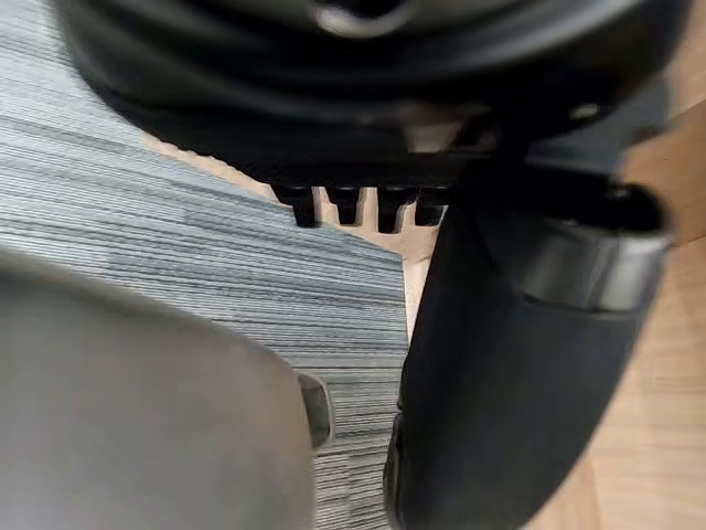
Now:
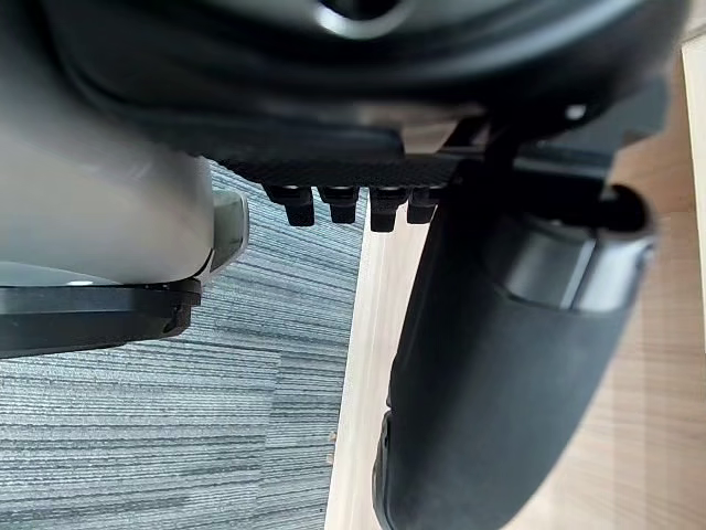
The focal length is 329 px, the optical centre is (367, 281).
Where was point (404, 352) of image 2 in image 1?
on the gripper
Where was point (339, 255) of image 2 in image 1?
[388, 336]
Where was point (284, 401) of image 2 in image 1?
[363, 510]
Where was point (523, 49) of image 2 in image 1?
on the gripper
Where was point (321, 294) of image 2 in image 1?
[379, 381]
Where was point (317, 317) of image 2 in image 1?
[379, 407]
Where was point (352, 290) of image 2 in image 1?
hidden
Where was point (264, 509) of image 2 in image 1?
out of view
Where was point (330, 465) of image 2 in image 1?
out of view
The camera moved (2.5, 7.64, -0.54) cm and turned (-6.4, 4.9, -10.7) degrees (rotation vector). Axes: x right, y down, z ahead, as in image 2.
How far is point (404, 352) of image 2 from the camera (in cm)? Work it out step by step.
Match in image 1: it moves with the camera, so can't triangulate
Depth by eye ≈ 6.0 cm
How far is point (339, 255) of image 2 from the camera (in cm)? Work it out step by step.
Match in image 1: (388, 336)
Lens distortion: small
Corrected for the turn = (388, 336) rotated by (6.4, -4.9, 10.7) degrees = (353, 299)
Parallax in y = 299 - 255 = 44 px
Pixels from centre = 299 - 281 = 18 px
Depth = (focal length · move down - pixels from centre · move ahead) / parallax = (329 · 7.64 - 18 · (-0.54)) / 44 = (2513.56 - (-9.72)) / 44 = 2523.28 / 44 = 57.3 cm
